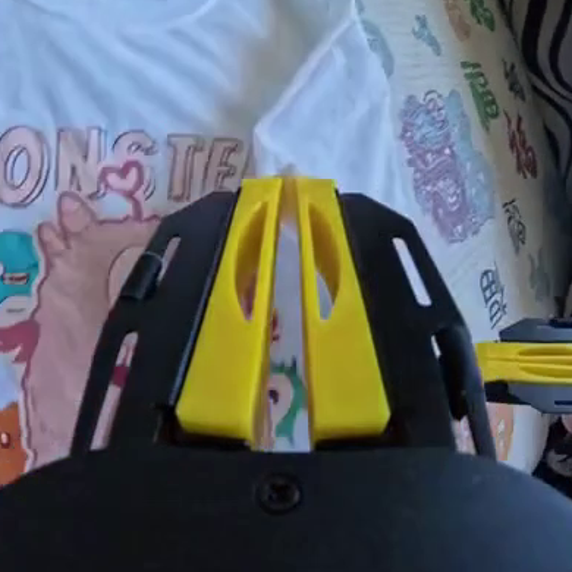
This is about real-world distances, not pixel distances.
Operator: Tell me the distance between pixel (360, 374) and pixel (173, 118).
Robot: 22 cm
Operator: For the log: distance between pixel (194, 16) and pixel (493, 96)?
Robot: 50 cm
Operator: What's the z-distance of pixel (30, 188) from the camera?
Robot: 19 cm
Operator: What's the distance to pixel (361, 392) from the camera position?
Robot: 7 cm
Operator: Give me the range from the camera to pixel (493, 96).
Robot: 54 cm
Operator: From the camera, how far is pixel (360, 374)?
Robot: 7 cm
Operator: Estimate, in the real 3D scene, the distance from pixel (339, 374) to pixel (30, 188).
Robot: 20 cm
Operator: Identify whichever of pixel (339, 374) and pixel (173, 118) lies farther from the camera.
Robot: pixel (173, 118)
